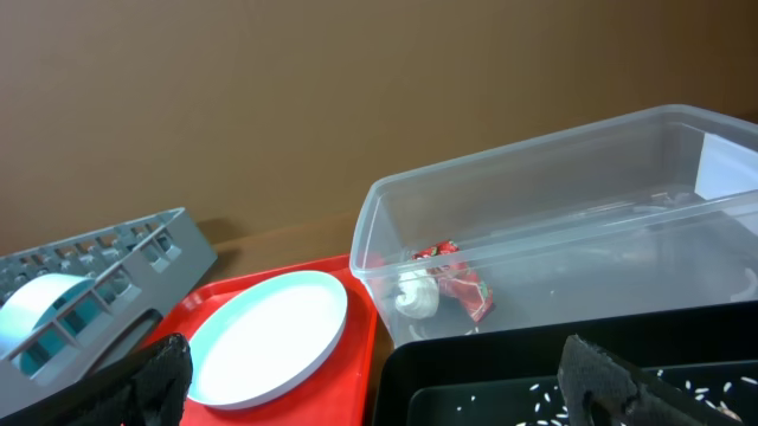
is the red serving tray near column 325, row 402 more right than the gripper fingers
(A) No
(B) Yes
(A) No
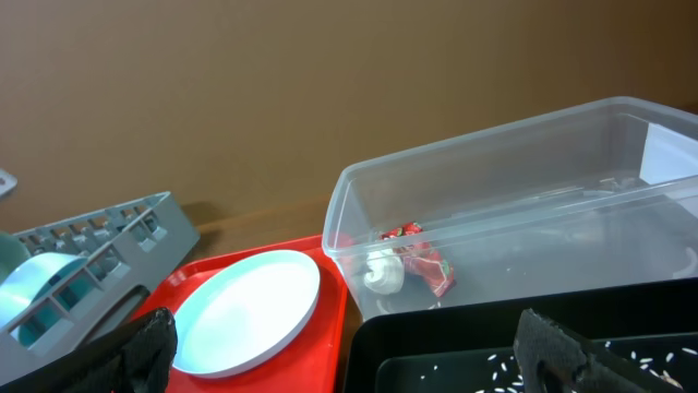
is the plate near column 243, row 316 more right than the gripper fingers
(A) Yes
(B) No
(B) No
